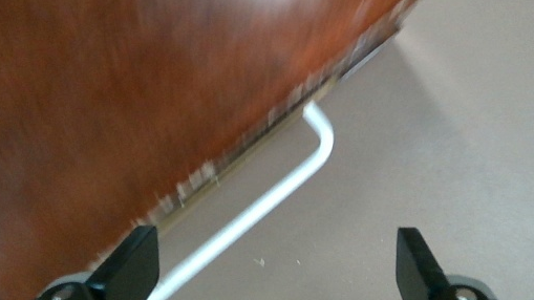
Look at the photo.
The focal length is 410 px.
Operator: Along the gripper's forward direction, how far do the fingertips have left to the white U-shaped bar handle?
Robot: approx. 22.1 cm
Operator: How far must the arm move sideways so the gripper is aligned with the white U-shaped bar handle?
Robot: left 2.3 cm
